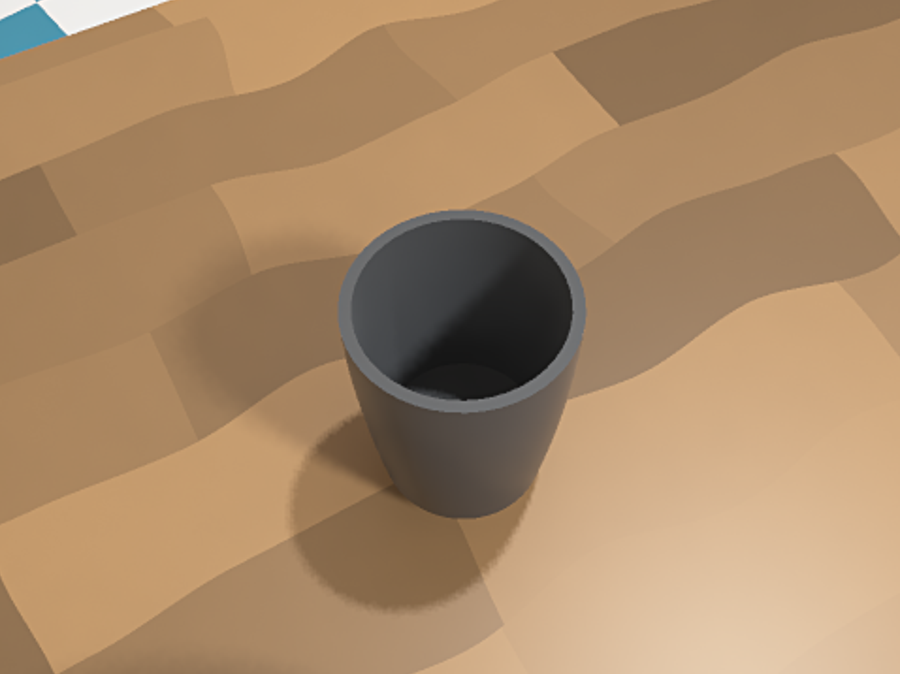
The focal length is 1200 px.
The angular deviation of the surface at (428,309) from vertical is 6 degrees.
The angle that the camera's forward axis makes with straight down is 34 degrees.
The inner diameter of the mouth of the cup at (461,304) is 46 mm.
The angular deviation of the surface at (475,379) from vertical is 90 degrees.
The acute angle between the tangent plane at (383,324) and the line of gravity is 5 degrees.
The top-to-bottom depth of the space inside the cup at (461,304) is 51 mm.
